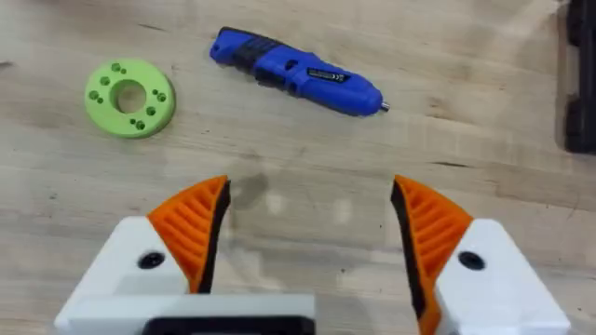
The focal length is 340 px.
[request] Point to the thick blue cylindrical screwdriver, then give the depth in cm. If it isn't there, say None.
[reply] (x=298, y=72), 37 cm
[request] Depth-wise, which is further back, the surface at (x=51, y=90) or the surface at (x=535, y=113)? Answer in a sentence.
[reply] Given the surface at (x=51, y=90) and the surface at (x=535, y=113), the farther one from the lens is the surface at (x=535, y=113).
